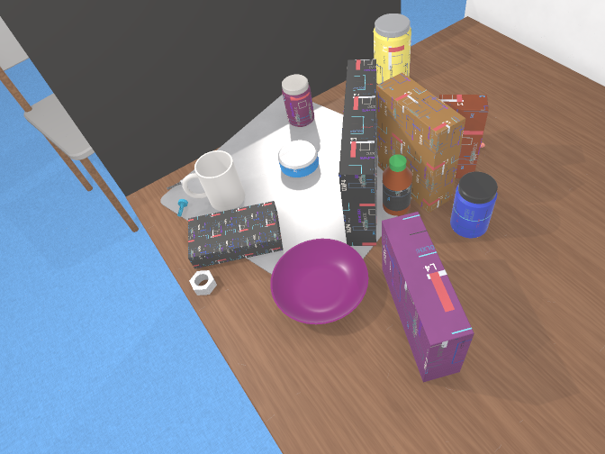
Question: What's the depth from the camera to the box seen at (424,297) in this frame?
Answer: Roughly 0.615 metres

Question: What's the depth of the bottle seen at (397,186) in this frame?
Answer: Roughly 0.815 metres

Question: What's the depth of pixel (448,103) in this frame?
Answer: Roughly 0.793 metres

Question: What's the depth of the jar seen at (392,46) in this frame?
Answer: Roughly 1.024 metres

